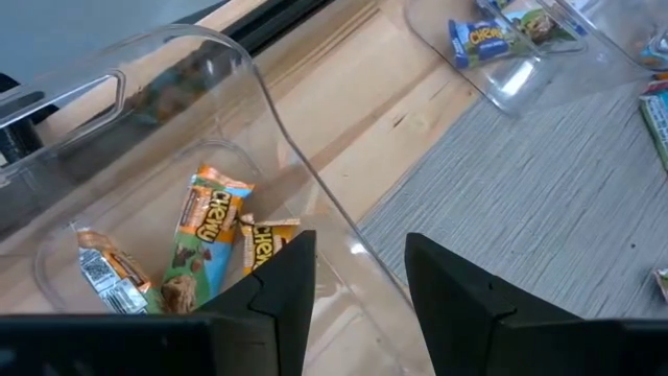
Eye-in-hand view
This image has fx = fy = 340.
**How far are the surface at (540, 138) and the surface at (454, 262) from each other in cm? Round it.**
~27 cm

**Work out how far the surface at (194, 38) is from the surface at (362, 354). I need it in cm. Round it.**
~25 cm

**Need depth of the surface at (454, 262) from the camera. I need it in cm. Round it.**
~8 cm

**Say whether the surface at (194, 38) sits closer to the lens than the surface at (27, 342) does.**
nope

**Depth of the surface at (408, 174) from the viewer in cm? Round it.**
~27 cm

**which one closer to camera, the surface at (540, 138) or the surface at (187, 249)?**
the surface at (187, 249)

